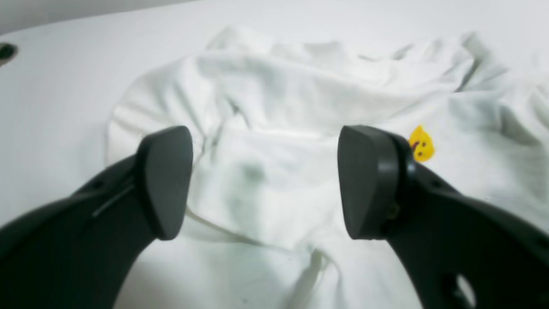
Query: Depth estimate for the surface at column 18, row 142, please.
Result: roughly 27.3 cm
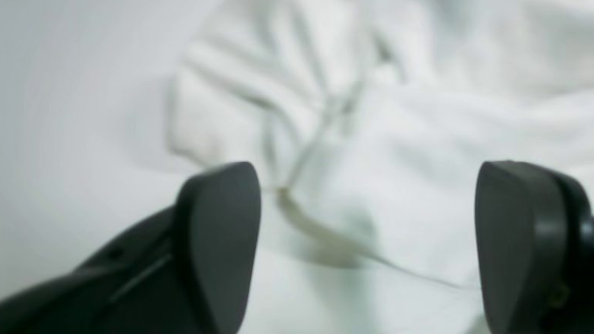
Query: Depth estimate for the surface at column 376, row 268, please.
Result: roughly 19.2 cm
